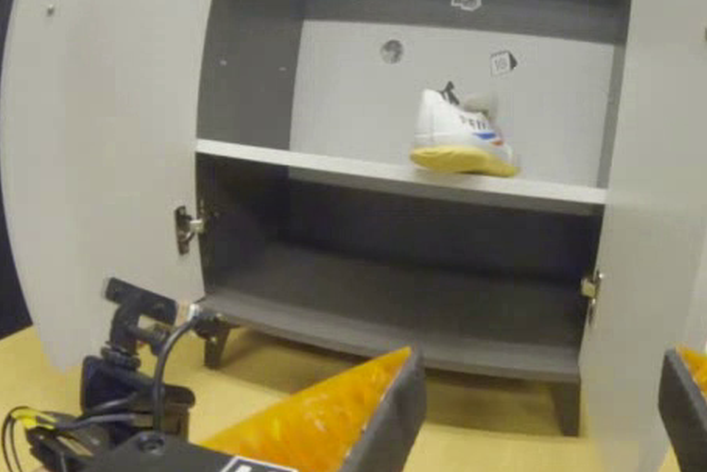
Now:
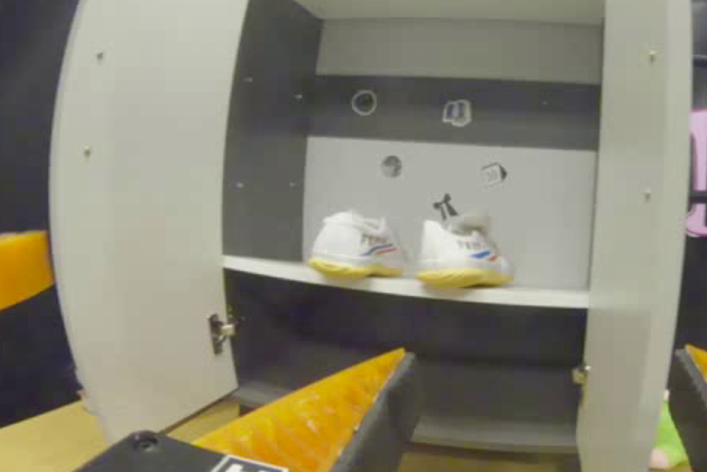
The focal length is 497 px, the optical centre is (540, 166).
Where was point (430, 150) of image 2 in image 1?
[435, 35]
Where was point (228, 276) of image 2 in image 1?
[200, 162]
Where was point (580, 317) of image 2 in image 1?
[594, 217]
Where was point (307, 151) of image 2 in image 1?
[302, 35]
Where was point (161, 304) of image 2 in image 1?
[123, 202]
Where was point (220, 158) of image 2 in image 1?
[204, 32]
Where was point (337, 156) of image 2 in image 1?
[333, 40]
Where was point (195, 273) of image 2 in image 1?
[164, 161]
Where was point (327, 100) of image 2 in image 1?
out of view
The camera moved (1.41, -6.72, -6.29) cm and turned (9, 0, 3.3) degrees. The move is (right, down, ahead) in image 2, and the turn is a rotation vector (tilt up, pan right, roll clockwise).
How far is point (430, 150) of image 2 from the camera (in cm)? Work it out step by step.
Match in image 1: (435, 35)
Lens distortion: too large to triangulate
Depth by eye ≈ 83.1 cm
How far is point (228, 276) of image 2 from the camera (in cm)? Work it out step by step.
Match in image 1: (200, 162)
Lens distortion: too large to triangulate
Depth by eye ≈ 54.9 cm
